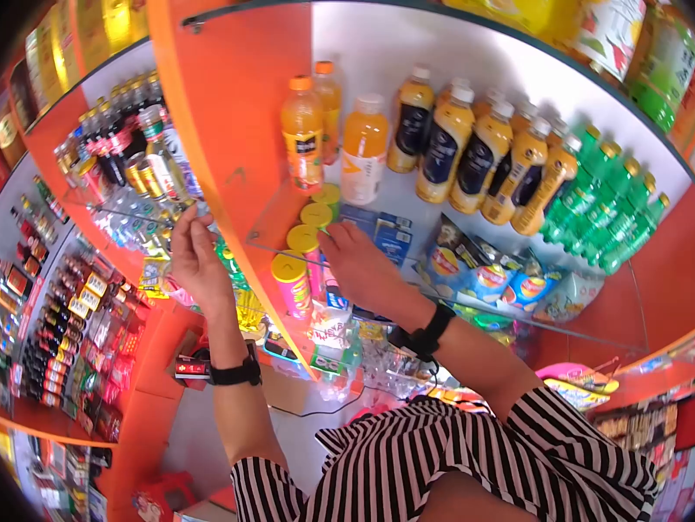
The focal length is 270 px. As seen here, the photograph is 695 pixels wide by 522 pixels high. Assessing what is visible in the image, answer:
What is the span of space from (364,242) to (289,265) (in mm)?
205

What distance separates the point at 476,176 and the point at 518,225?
0.454 feet

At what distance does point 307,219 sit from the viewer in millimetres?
571

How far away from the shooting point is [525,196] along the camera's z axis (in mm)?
383

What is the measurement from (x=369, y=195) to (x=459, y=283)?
355 mm

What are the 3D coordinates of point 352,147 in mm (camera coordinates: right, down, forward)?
(6, -164, 361)

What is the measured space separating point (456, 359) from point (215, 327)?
11.18 inches

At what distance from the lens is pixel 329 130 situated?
1.471 feet

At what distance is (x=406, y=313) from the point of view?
0.315 meters

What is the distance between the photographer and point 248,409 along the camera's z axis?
26.1 cm

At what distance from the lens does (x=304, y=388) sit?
1.711 m

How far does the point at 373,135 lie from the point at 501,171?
8.67 inches

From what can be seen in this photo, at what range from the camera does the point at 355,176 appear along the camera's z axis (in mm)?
397

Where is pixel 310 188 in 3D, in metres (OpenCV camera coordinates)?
(-0.063, -0.124, 0.443)

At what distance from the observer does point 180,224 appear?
0.258 m

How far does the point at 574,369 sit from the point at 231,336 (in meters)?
0.758

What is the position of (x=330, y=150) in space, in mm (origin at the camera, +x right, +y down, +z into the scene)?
(-34, -207, 470)

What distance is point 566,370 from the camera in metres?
0.473
